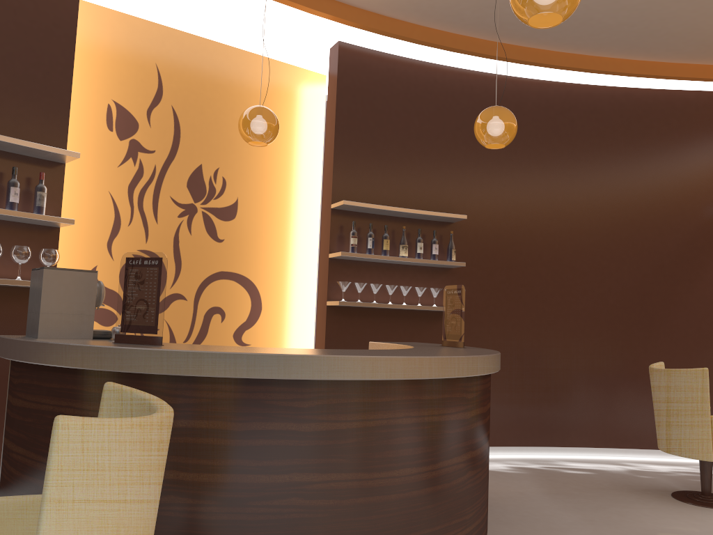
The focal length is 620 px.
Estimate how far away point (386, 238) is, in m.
5.566
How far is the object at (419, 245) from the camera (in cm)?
573.4
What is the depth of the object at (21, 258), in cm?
392.4
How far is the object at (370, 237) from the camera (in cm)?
553.4
